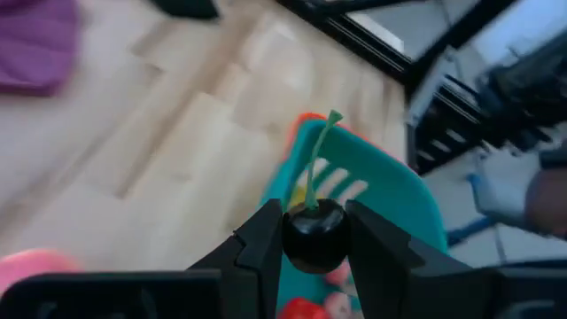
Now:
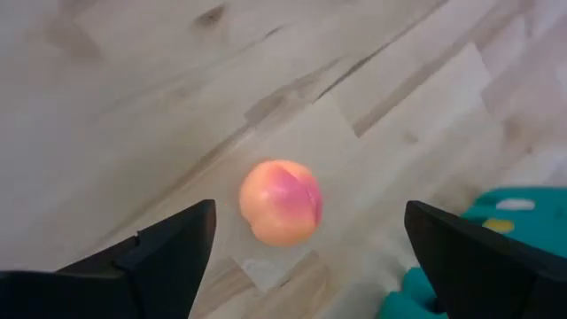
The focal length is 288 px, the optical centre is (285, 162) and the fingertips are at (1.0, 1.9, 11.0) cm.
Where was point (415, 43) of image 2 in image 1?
[146, 111]
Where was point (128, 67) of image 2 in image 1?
out of view
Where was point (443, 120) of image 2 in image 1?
[205, 150]
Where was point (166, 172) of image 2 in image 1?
out of view
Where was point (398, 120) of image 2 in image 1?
[160, 169]
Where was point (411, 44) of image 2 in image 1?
[142, 113]
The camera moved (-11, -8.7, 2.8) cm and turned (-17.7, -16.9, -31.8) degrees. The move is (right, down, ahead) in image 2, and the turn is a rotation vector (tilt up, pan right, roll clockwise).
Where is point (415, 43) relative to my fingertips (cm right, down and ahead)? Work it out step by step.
Match in image 1: (146, 111)
Lens distortion: small
Without the rotation = (146, 111) rotated by (17.7, 16.9, 31.8) degrees = (299, -27)
Disparity in x = 299 - 415 = -116 px
Pixels from centre = 299 - 285 = 14 px
Depth = (focal length × move right - pixels from centre × move ahead) / disparity = (288 × (-11) - 14 × 2.8) / (-116) = (-3168 - 39.2) / (-116) = -3207.2 / (-116) = 27.6 cm
Right of the camera = (x - centre x) × depth / focal length = (415 - 285) × 27.6 / 288 = 12.5 cm
Down from the camera = (y - centre y) × depth / focal length = (43 - 162) × 27.6 / 288 = -11.4 cm
Offset = (right, down, depth) - fingertips = (12.5, -11.4, 27.6) - (1.0, 1.9, 11.0) = (11.5, -13.3, 16.6) cm
Is that point where the fingertips would close? no
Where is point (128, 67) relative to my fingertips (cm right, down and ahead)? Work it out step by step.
Match in image 1: out of view, so can't triangulate
Depth ≈ 19.1 cm
Right of the camera = (x - centre x) × depth / focal length = (128 - 285) × 19.1 / 288 = -10.4 cm
Down from the camera = (y - centre y) × depth / focal length = (67 - 162) × 19.1 / 288 = -6.3 cm
Offset = (right, down, depth) - fingertips = (-10.4, -6.3, 19.1) - (1.0, 1.9, 11.0) = (-11.4, -8.2, 8.1) cm
Is that point where the fingertips would close? no
